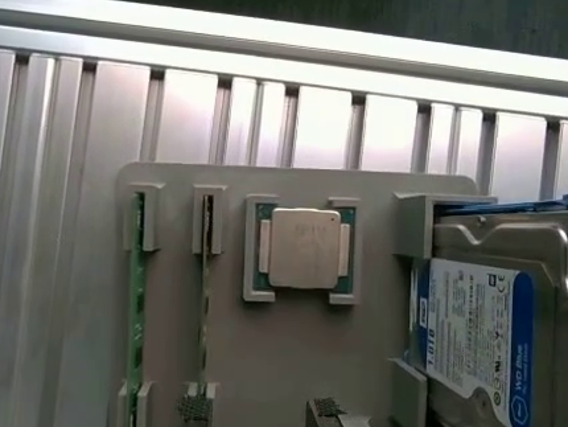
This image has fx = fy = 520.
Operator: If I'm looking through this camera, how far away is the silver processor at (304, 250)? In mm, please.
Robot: 285 mm
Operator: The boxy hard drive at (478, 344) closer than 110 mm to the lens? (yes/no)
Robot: no
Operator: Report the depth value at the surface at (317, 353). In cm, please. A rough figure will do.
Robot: 30 cm
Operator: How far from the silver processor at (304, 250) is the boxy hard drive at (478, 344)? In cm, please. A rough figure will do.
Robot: 10 cm
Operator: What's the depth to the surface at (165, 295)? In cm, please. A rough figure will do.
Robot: 29 cm
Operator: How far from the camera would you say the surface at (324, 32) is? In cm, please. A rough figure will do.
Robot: 31 cm
